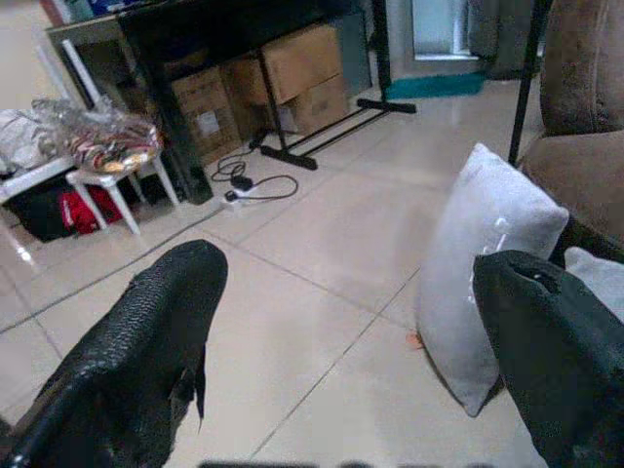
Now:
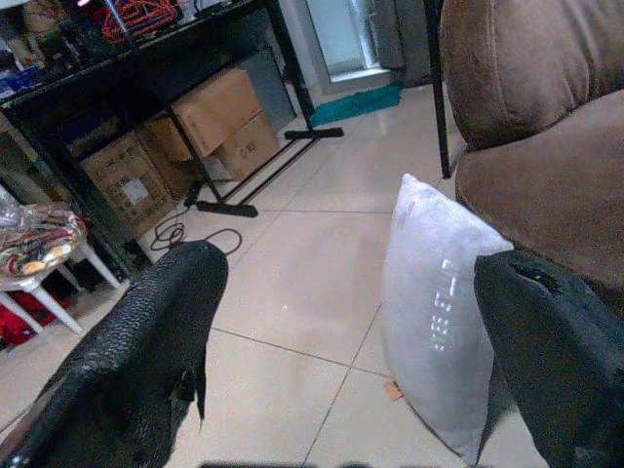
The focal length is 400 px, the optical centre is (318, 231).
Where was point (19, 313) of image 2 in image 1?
[91, 206]
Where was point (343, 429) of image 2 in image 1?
[361, 363]
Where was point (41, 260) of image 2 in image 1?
[121, 163]
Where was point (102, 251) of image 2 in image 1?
[171, 169]
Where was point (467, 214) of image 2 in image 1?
[530, 183]
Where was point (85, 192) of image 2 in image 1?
[169, 111]
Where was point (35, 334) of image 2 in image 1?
[100, 230]
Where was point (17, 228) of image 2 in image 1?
[107, 128]
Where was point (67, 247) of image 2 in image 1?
[145, 156]
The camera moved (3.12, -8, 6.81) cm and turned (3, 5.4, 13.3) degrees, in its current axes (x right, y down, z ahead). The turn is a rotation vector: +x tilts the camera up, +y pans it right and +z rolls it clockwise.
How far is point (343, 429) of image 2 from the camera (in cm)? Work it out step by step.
Same point in image 1: (361, 363)
Lens distortion: small
Without the rotation = (361, 363) rotated by (-3, -5.4, -13.3) degrees = (356, 376)
Shift in y = 376 - 429 = -53 px
Pixels from centre = 376 - 231 = 145 px
Depth = (focal length * move down - pixels from centre * move ahead) / shift = (400 * (-8) - 145 * 6.81) / (-53) = (-3200 - 987.45) / (-53) = -4187.45 / (-53) = 79.0 cm
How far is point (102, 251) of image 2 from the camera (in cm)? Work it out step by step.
Same point in image 1: (171, 169)
Lens distortion: small
Without the rotation = (171, 169) rotated by (-3, -5.4, -13.3) degrees = (119, 229)
Shift in y = 229 - 251 = -22 px
Pixels from centre = 229 - 231 = -2 px
Depth = (focal length * move down - pixels from centre * move ahead) / shift = (400 * (-8) - (-2) * 6.81) / (-22) = (-3200 - (-13.62)) / (-22) = -3186.38 / (-22) = 144.8 cm
